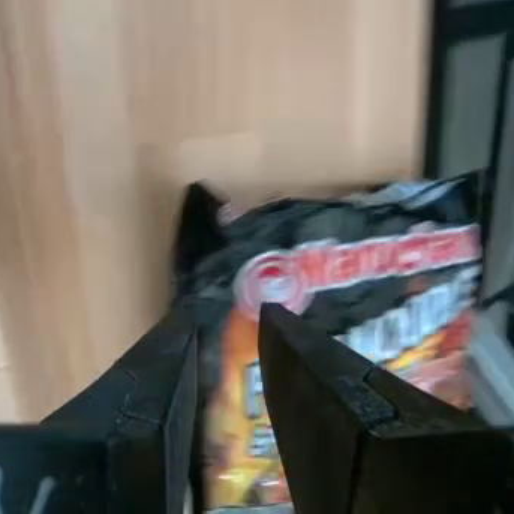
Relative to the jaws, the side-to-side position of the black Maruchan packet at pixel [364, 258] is 4.8 cm to the right.
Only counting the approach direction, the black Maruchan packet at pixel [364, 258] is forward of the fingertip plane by 5.3 cm.
